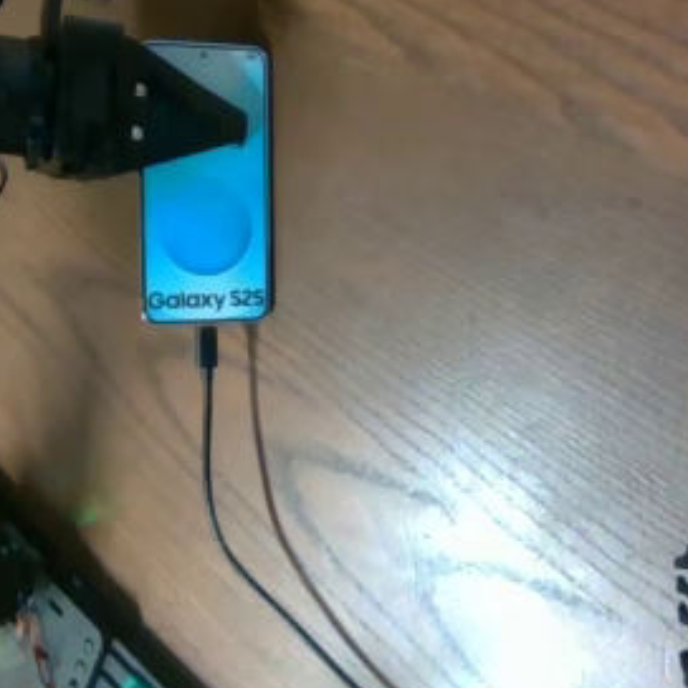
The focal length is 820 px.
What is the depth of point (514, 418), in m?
0.375
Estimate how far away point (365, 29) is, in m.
0.405
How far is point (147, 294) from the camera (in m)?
0.436
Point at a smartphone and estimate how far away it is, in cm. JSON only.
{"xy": [203, 190], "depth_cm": 42.7}
